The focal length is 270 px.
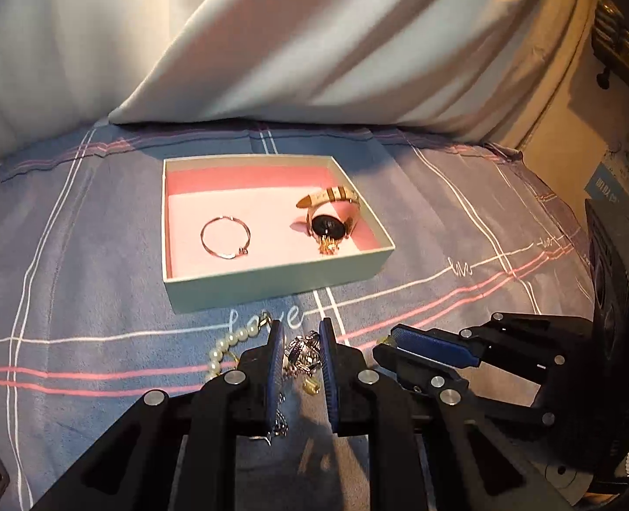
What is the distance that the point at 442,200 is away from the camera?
1.302ft

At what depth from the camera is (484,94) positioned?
1.475 ft

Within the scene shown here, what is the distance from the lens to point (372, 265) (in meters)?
0.252

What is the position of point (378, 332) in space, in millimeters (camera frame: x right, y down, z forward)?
(60, 71, 235)

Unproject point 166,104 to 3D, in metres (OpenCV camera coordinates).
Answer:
(-0.198, -0.206, 0.281)

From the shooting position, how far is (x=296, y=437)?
15.8 cm

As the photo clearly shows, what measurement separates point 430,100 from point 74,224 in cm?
61.5

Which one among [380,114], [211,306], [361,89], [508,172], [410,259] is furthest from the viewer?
[508,172]

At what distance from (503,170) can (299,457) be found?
32.13 inches

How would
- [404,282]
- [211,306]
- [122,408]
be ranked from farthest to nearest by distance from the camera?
[404,282]
[211,306]
[122,408]

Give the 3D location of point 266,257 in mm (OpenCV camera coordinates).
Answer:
(-46, 2, 256)

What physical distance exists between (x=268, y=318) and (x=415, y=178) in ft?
1.135

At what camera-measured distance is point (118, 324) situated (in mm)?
169

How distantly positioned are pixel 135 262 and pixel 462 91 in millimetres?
643

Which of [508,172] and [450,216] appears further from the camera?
[508,172]

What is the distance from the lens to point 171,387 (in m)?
0.155

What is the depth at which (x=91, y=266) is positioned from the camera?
0.625 ft

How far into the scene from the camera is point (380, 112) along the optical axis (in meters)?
0.425

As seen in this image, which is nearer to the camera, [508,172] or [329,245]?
[329,245]

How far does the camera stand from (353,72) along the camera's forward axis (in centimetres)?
30.4

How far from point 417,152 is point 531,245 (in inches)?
11.94

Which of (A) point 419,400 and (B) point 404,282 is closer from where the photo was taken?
(A) point 419,400

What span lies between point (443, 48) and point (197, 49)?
35.2 cm
